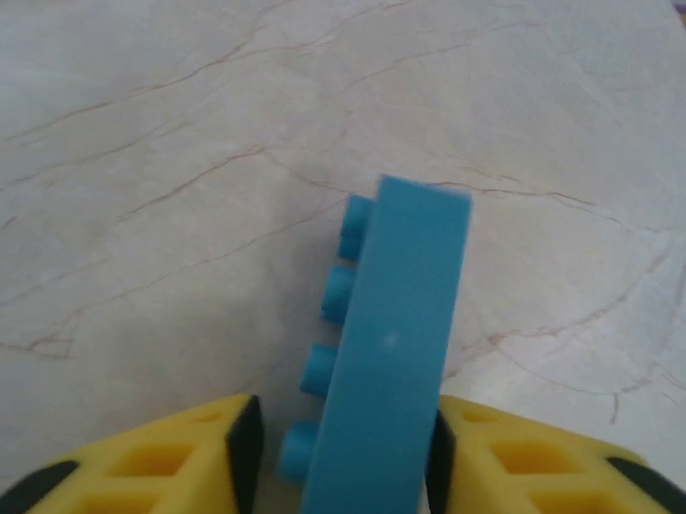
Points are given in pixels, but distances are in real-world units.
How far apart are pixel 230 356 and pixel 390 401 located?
44 millimetres

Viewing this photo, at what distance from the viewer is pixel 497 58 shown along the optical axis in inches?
5.59

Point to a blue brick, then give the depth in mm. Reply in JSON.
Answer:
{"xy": [391, 354], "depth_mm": 70}

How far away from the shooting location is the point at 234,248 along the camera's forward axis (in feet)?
0.335

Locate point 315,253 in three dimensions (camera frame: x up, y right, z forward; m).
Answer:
(0.001, -0.005, 0.108)

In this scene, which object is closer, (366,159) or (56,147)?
(56,147)

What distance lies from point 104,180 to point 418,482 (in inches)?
3.55

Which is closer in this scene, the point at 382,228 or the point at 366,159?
the point at 382,228

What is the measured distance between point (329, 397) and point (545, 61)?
0.145 metres

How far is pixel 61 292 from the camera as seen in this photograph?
0.292ft

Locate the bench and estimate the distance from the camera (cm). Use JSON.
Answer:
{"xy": [162, 129], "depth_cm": 10.2}

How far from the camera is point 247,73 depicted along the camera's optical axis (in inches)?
4.41

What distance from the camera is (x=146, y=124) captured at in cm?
10.1

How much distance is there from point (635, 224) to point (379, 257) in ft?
0.408

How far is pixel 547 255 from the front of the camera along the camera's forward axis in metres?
0.132

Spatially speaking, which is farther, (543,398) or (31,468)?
(543,398)

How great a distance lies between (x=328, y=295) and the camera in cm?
9.0

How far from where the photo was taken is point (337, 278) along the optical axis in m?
0.089

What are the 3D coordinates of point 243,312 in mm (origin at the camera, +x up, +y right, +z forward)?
(-13, -22, 100)
